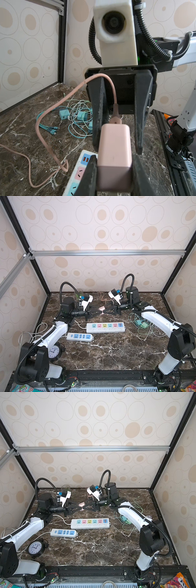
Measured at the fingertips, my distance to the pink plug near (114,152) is 2.0 cm.
